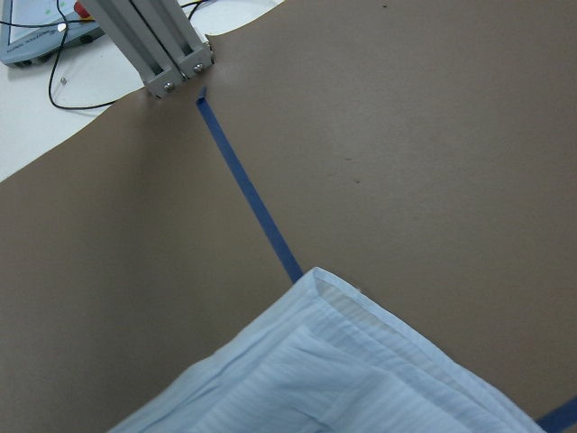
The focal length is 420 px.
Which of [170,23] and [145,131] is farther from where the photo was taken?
[145,131]

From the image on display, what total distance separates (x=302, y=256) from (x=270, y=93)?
157 mm

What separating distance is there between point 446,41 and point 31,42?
625 mm

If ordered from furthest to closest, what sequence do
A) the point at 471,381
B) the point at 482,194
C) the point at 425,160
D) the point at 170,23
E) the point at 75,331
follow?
the point at 170,23
the point at 75,331
the point at 425,160
the point at 482,194
the point at 471,381

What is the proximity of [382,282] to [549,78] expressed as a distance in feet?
0.634

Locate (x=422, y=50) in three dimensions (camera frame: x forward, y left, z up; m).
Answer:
(0.343, -0.109, 0.136)

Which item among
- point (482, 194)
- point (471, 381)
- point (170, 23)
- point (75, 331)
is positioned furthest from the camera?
point (170, 23)

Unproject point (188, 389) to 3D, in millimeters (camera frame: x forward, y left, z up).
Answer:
(281, 68, -117)

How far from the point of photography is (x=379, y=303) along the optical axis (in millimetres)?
272

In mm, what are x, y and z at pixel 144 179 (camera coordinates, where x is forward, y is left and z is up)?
(370, 129, 32)

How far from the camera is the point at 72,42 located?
642 millimetres

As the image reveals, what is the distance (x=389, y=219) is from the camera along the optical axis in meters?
0.293

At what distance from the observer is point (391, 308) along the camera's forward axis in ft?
0.882

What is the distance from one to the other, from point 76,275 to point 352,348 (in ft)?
0.777

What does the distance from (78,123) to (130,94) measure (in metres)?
0.223

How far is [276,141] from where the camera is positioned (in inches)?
13.67

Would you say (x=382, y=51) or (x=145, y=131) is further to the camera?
(x=145, y=131)

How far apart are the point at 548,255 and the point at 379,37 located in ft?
0.733

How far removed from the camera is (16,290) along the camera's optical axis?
36.1 cm

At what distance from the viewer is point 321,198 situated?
1.032 ft

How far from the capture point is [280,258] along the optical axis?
0.304 meters

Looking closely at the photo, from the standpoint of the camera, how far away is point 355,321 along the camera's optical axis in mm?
269

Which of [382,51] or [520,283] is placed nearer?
[520,283]
